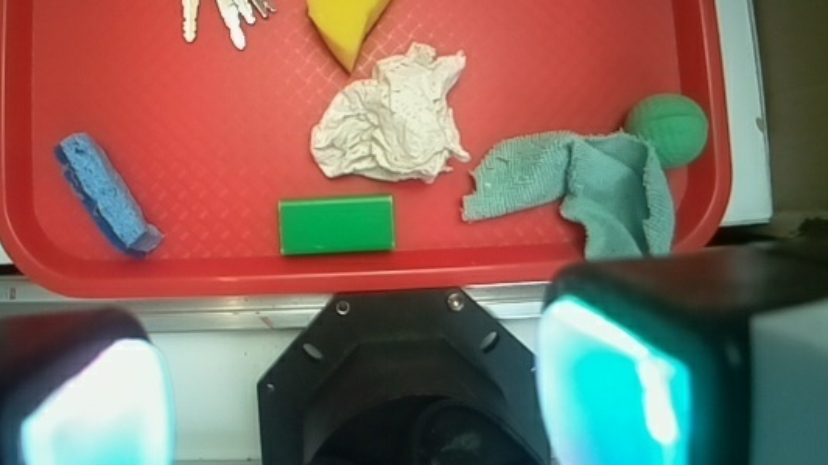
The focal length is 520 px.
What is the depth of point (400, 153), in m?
0.260
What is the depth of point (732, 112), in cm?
30.1
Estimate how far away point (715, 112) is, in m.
0.283
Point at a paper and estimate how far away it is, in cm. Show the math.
Location: (392, 114)
Edge pixels: (324, 113), (453, 113)
Span in the image = 453 − 324 = 129 px
Actual span ≈ 6.8 cm
Distance = focal length × actual span / span in the image = 520 × 6.8 / 129 = 27.4 cm
